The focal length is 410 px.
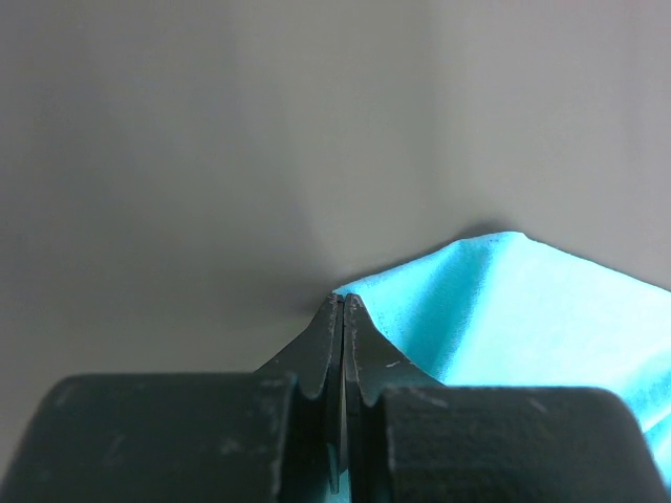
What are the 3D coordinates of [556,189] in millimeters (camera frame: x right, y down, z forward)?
(95, -28, 180)

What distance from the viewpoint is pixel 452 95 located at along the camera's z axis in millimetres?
156

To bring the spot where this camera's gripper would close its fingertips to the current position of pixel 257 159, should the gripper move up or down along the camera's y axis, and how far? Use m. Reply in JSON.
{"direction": "up", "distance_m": 0.049}

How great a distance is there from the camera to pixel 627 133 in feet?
0.626

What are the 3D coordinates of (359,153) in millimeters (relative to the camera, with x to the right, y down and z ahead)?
(6, -35, 146)

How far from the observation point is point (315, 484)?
64 mm

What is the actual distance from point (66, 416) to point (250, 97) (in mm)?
117

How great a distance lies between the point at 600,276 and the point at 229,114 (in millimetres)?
176

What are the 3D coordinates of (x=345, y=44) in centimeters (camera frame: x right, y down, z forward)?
(0.2, -7.1, 14.0)

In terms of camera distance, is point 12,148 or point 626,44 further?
point 626,44

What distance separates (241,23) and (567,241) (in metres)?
0.161

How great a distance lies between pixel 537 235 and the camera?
179 mm

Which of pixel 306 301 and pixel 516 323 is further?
pixel 516 323

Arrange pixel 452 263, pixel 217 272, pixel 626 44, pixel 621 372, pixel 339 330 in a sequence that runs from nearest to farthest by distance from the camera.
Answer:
pixel 339 330, pixel 217 272, pixel 452 263, pixel 626 44, pixel 621 372

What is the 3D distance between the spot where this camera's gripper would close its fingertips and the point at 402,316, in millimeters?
25

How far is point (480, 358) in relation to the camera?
170 millimetres

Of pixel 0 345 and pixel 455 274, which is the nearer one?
pixel 0 345

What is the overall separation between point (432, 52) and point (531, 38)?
48 millimetres

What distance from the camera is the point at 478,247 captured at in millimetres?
164

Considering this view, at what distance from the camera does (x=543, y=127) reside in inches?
6.82

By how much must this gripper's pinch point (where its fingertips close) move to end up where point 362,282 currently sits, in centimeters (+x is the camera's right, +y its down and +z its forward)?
(0.7, -0.8, 0.2)

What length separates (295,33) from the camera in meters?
0.133

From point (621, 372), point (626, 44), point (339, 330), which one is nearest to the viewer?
point (339, 330)

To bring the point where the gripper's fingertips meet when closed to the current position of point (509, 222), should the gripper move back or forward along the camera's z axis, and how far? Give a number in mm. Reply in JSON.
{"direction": "forward", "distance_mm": 23}

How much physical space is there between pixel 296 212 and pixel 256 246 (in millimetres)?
18

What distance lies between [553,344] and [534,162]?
82 mm

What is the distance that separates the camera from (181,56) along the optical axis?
0.403 ft
